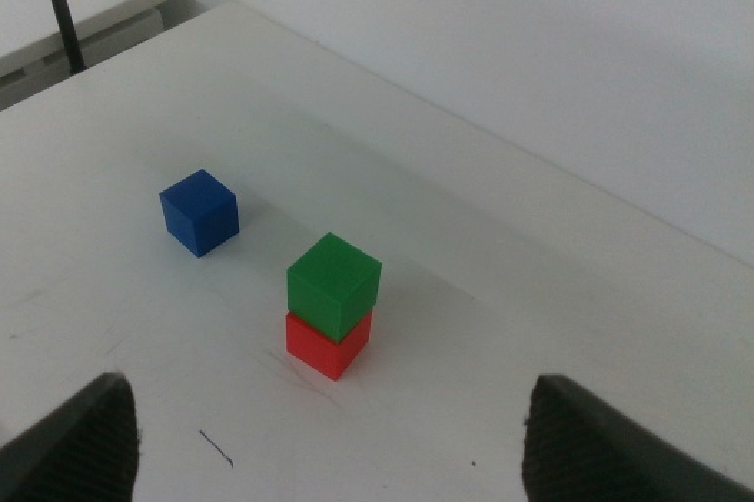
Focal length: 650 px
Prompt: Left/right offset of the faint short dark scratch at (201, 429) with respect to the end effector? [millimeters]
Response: left 84 mm

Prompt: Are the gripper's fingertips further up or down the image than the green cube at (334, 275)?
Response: down

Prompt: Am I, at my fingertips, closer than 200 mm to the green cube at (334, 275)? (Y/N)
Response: N

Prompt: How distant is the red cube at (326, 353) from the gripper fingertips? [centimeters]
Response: 38.2 cm

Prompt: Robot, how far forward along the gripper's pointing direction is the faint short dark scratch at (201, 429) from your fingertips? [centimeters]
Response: 31.5 cm

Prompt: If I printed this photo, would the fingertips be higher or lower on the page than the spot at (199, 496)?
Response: higher

